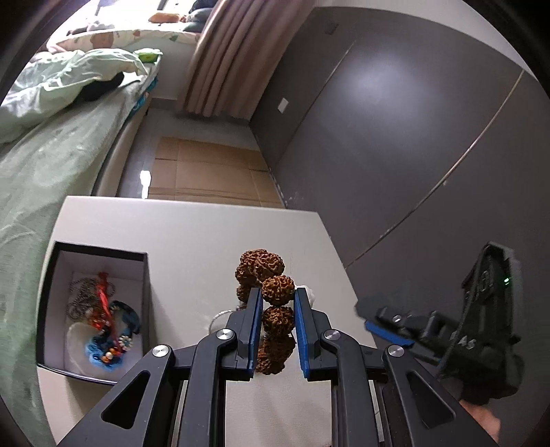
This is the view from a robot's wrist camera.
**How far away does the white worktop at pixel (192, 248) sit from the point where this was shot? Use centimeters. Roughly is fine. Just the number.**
25

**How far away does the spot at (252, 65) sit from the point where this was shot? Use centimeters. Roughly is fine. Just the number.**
107

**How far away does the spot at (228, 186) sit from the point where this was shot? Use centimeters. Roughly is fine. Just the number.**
101

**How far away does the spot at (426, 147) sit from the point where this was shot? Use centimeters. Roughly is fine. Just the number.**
47

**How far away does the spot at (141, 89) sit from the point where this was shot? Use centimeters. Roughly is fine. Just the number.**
59

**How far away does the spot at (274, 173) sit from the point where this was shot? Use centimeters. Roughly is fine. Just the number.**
120

